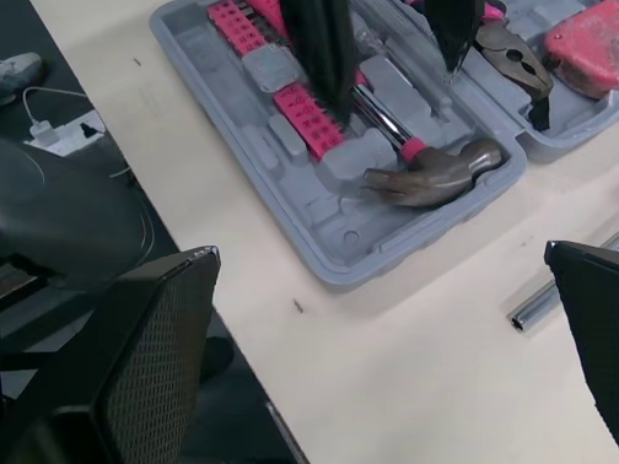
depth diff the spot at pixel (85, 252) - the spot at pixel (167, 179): 5 in
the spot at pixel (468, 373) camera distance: 8 in
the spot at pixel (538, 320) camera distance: 8 in
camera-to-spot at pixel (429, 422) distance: 8 in
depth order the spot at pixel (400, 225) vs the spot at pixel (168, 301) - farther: The spot at pixel (400, 225)
